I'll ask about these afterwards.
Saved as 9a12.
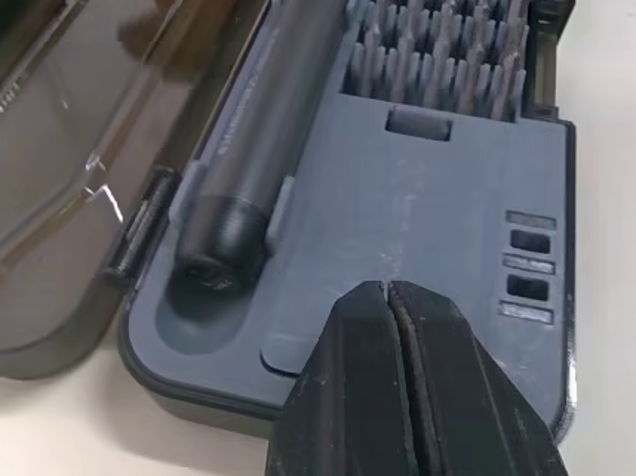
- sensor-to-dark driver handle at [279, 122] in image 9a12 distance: 123 mm
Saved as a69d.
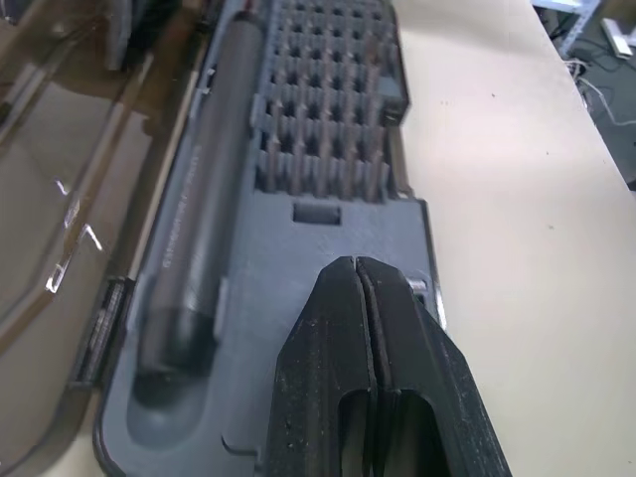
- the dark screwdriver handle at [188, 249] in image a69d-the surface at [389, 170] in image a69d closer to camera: the dark screwdriver handle at [188, 249] in image a69d
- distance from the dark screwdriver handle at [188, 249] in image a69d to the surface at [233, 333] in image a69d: 23 mm
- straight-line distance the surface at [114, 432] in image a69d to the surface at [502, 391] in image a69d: 97 mm
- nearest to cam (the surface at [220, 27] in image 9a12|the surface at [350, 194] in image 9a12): the surface at [350, 194] in image 9a12
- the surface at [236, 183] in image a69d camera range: 115 mm
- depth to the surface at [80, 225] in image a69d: 118 mm
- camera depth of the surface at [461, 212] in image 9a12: 119 mm
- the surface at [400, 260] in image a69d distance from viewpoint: 113 mm
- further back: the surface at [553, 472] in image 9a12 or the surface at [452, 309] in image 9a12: the surface at [452, 309] in image 9a12
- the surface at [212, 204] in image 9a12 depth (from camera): 110 mm
